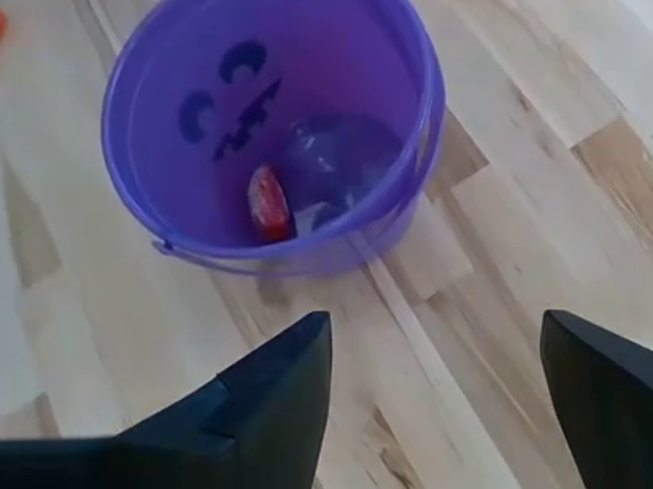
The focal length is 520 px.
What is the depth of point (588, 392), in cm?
8.6
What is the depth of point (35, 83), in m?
0.384
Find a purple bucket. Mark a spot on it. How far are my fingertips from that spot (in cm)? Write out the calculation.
Where the fingertips would meet: pixel (450, 333), depth ≈ 10.9 cm
Purple bucket: pixel (283, 42), depth ≈ 28.2 cm
Ahead = object depth - fingertip depth = 28.2 - 10.9 = 17.3 cm
Right of the fingertips ≈ -7.4 cm
Down from the fingertips ≈ -13.0 cm
Total distance = sqrt(ahead^2 + right^2 + down^2) = sqrt(17.3^2 + (-7.4)^2 + (-13.0)^2) = 22.9 cm
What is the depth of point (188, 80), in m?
0.264
